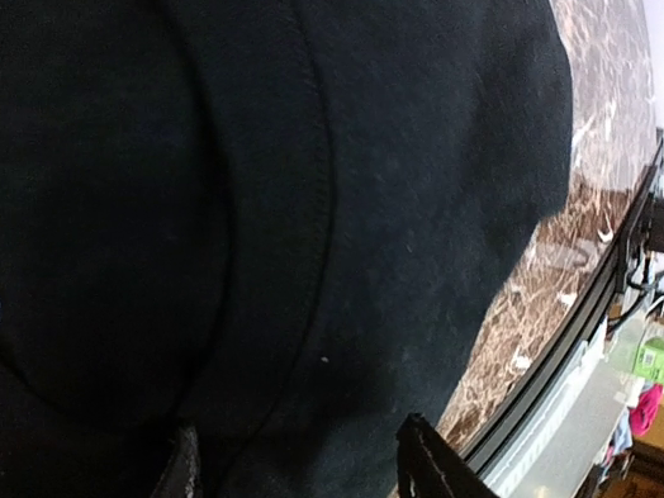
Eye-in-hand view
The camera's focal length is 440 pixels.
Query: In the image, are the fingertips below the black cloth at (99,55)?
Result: Yes.
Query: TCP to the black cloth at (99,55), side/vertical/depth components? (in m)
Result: 0.037 m left, 0.084 m up and 0.013 m forward.
